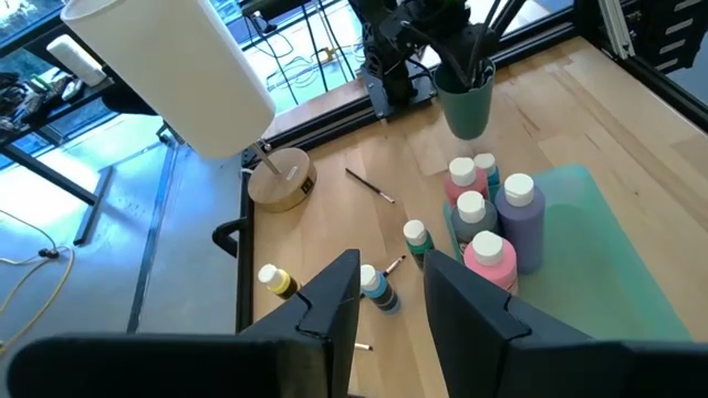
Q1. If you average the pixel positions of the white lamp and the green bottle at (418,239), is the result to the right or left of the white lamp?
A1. right

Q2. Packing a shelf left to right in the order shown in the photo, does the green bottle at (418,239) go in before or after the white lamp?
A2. after

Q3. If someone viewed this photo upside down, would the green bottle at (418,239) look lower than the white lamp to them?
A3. no

